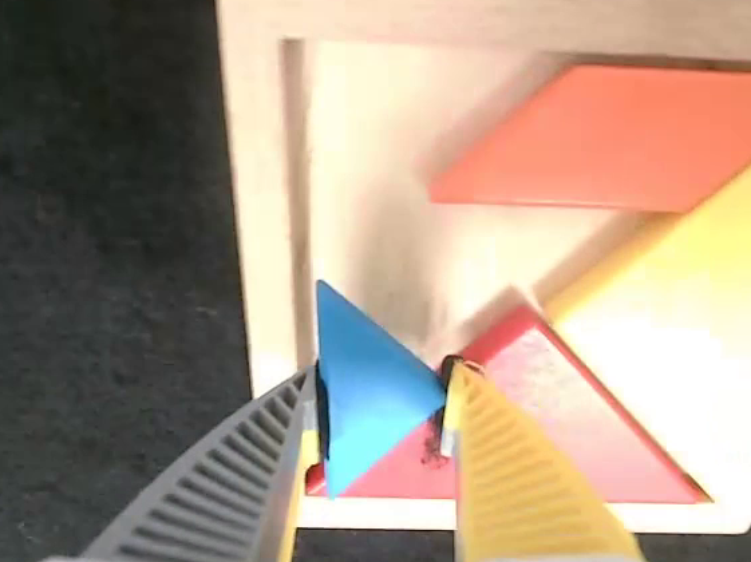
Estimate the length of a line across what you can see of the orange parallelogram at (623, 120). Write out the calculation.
Real size ≈ 2.5 cm
Opposite edges: (620, 207), (626, 66)
Size in pixels = √((626 - 620)² + (207 - 66)²) = 141 px
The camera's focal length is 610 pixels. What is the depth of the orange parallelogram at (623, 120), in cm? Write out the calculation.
Depth = focal length × real size / size in pixels = 610 × 2.5 / 141 = 10.8 cm
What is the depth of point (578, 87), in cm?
10.6
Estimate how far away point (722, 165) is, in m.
0.113
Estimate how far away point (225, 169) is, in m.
0.118
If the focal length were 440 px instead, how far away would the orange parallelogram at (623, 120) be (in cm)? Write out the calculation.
Depth = focal length × real size / size in pixels = 440 × 2.5 / 141 = 7.8 cm
